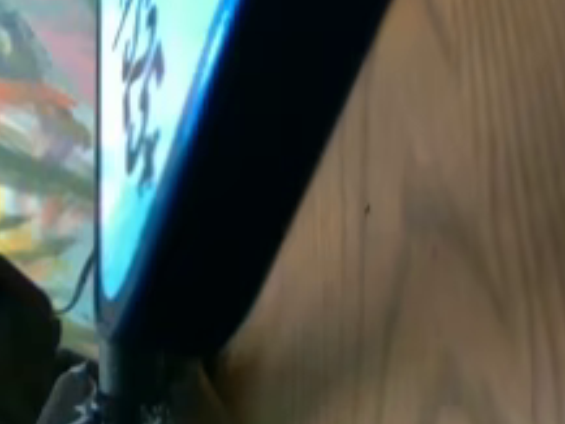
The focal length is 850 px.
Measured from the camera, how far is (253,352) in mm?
488

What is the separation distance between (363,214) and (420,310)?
0.080m

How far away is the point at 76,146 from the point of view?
113.3cm

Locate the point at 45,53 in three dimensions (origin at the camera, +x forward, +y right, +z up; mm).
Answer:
(1010, -293, 196)

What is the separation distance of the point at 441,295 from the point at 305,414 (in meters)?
0.094

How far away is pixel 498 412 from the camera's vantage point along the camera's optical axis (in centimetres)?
33.4

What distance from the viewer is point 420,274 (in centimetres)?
40.1

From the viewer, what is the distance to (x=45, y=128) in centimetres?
111.1

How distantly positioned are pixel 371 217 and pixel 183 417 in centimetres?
37.2

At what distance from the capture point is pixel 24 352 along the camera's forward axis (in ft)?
1.382

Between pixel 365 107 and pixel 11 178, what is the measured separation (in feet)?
2.701

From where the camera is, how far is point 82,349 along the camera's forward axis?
1.685 ft

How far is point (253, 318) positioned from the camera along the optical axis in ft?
1.650

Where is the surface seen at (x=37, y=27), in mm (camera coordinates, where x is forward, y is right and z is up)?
(980, -295, 223)

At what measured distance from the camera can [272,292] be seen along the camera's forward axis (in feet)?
1.634

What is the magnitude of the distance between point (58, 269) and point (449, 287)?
106.8 cm

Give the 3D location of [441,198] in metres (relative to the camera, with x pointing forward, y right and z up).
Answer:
(0.411, 0.070, 0.007)
